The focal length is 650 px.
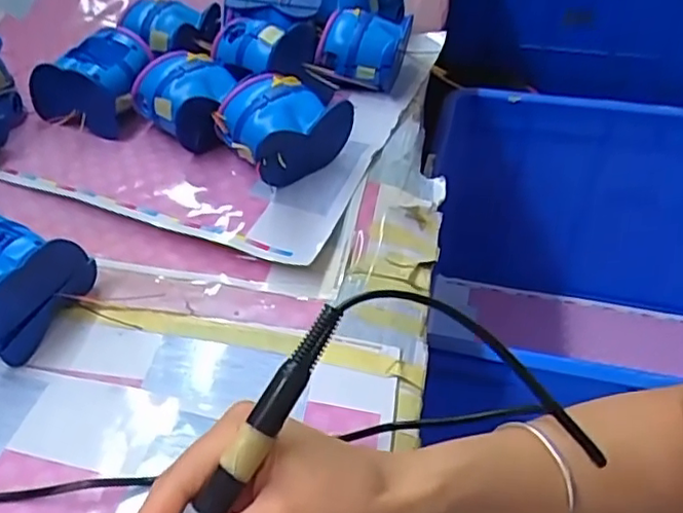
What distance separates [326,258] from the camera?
0.502m

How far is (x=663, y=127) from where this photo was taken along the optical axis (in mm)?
881

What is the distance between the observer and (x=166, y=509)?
0.813 feet

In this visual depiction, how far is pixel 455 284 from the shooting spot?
1.122 m

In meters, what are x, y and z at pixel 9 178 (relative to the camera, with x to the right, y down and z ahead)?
(-0.285, -0.067, 0.551)

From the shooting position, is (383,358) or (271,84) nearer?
(383,358)

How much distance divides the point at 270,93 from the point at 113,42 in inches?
7.63

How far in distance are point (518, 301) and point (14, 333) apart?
86.8 centimetres

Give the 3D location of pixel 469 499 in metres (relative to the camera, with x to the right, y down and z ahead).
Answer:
(0.058, 0.110, 0.294)

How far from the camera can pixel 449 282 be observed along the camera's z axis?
1123 millimetres

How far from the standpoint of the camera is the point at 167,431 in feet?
1.272

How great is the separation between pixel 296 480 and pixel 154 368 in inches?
7.91

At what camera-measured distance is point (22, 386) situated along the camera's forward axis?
0.412m

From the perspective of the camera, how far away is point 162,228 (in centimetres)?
51.4

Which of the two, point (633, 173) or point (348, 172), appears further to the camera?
point (633, 173)

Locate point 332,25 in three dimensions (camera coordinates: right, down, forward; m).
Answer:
(-0.009, -0.231, 0.655)

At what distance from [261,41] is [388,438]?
1.220 ft

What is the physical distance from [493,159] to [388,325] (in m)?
0.600

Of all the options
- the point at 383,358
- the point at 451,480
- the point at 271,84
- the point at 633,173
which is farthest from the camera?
the point at 633,173

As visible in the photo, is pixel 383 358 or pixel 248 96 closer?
pixel 383 358

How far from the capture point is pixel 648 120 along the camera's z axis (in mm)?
884

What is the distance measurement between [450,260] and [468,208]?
0.336 ft

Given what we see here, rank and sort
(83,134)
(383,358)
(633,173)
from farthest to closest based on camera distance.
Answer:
(633,173) > (83,134) > (383,358)
